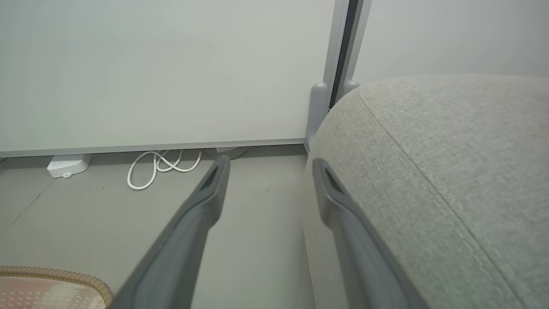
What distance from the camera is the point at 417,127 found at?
0.159m

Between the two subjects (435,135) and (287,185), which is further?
(287,185)

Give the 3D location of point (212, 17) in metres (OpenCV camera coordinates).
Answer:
(-0.115, -0.263, 0.401)

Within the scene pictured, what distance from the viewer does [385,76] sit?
51.8cm

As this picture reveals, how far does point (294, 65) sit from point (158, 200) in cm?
46.6

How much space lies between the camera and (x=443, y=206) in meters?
0.112

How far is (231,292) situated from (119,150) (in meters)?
0.476

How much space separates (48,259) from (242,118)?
508mm

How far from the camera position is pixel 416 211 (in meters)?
0.121

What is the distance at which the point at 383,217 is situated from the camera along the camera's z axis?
0.138 metres

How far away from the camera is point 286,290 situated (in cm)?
37.2

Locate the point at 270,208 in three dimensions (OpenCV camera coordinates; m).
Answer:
(-0.004, 0.135, 0.511)

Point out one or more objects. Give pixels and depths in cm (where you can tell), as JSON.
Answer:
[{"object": "coiled white cable", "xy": [155, 169]}, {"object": "power strip", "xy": [68, 165], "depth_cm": 56.8}, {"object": "pale wall panel", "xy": [172, 64], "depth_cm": 44.5}, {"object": "seat", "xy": [450, 172], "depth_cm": 12.2}]

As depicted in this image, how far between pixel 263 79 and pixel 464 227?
1.493 ft

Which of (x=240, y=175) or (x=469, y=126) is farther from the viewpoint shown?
(x=240, y=175)

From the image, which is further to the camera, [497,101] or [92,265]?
[92,265]

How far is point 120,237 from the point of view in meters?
0.443

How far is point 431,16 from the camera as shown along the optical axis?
1.424ft
